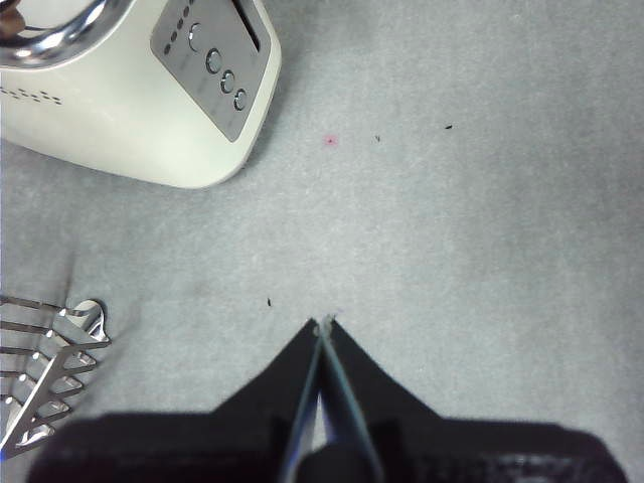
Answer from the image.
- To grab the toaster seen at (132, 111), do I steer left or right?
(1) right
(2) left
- (2)
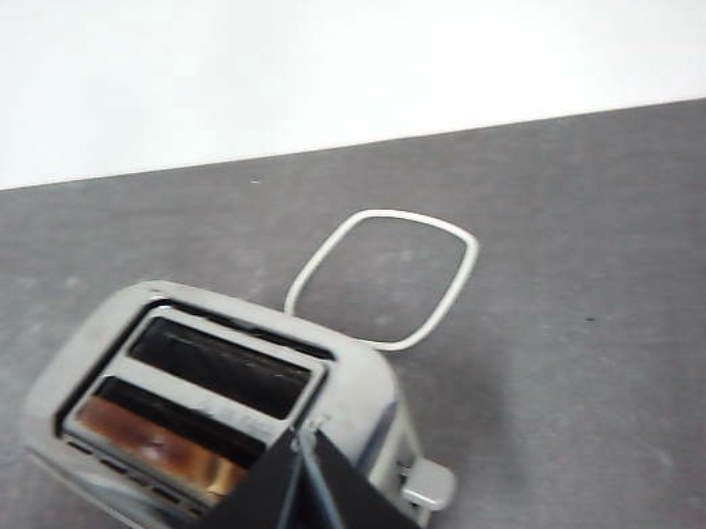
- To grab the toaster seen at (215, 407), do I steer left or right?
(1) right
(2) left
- (2)
